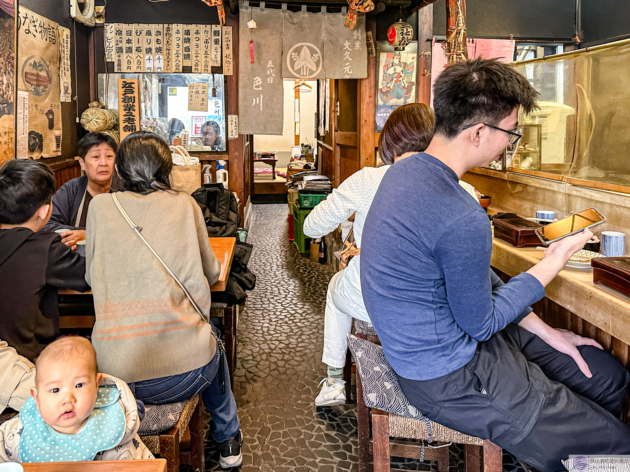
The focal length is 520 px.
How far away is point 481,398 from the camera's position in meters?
1.80

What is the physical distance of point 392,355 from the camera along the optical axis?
187 centimetres

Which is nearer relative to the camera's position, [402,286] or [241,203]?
[402,286]

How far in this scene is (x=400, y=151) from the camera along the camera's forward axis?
9.11 ft

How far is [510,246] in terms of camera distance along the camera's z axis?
9.05 feet

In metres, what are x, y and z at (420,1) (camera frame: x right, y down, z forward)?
(1.16, -2.57, 5.63)

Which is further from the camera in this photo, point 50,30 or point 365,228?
point 50,30

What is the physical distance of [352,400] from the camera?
3.43m

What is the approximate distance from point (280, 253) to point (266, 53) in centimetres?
286

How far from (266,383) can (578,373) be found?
2150 millimetres

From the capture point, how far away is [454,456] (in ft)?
9.24

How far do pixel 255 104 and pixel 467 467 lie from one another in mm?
4730

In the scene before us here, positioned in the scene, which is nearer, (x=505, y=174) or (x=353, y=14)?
(x=505, y=174)

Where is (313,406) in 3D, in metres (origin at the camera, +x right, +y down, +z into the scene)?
(-0.01, 1.11, 3.36)

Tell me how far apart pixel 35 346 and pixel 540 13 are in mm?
6471

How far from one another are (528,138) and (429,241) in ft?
8.25

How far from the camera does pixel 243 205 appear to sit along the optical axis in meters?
6.90

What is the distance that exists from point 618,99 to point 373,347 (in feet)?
7.50

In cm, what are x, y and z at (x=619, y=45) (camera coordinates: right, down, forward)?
(174, -109, 294)

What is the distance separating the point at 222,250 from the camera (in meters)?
3.22

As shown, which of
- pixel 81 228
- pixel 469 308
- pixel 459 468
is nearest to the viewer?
pixel 469 308

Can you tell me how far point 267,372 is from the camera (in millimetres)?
3827

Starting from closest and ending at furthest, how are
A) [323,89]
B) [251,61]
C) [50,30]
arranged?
[50,30], [251,61], [323,89]
